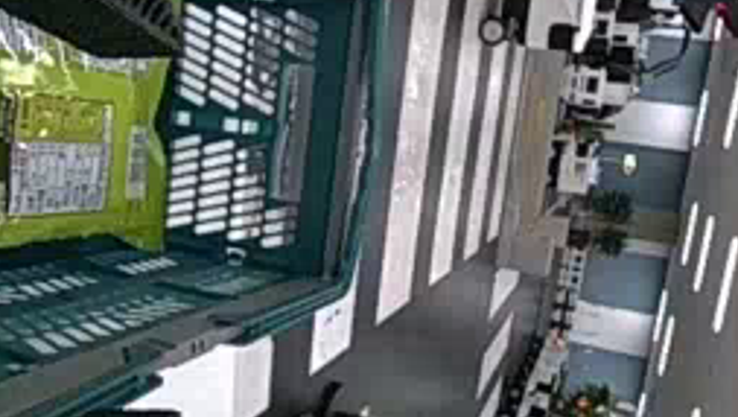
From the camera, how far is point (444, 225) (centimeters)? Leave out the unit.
429.0
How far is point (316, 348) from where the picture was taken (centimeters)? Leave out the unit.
264.0
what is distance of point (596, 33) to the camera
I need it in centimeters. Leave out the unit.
834.8
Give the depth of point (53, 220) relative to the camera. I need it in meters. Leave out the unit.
0.325
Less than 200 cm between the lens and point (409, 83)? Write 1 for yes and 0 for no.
0
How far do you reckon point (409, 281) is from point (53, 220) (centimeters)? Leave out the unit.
345.2
